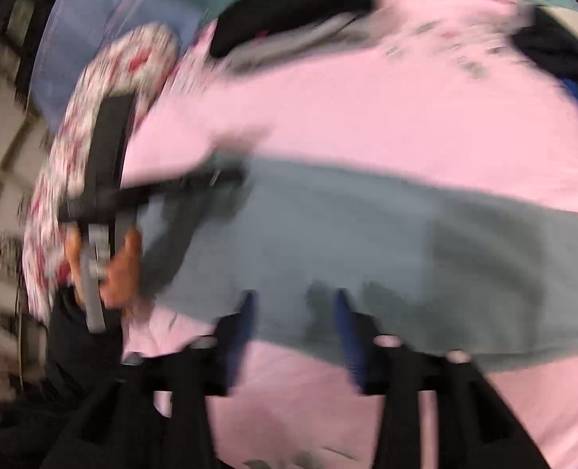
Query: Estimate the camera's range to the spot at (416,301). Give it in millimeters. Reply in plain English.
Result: The depth of the spot at (416,301) is 135 mm.
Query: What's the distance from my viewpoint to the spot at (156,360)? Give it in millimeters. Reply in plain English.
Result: The estimated depth of the spot at (156,360) from the camera is 73 mm.
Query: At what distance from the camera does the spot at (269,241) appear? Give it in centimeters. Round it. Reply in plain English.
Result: The z-distance from the camera to the spot at (269,241) is 20 cm.
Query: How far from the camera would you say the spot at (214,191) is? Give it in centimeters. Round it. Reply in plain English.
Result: The camera is separated from the spot at (214,191) by 25 cm.
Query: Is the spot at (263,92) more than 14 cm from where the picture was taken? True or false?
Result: true
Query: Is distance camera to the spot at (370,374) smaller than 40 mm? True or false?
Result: false
